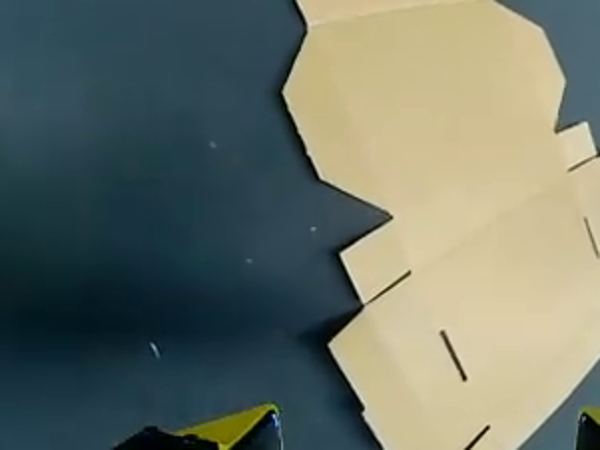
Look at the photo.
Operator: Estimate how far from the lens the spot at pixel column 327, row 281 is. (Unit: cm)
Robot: Approximately 24.9 centimeters.
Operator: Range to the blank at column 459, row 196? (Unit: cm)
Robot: Roughly 28.0 centimeters from the viewpoint.
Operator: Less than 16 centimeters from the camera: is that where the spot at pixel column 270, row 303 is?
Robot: no
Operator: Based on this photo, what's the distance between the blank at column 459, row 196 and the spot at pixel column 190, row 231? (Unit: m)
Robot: approx 0.181 meters
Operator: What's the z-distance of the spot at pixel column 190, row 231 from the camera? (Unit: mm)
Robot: It's about 230 millimeters away.
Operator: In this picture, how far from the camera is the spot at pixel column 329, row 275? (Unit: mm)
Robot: The spot at pixel column 329, row 275 sits about 250 millimeters away.
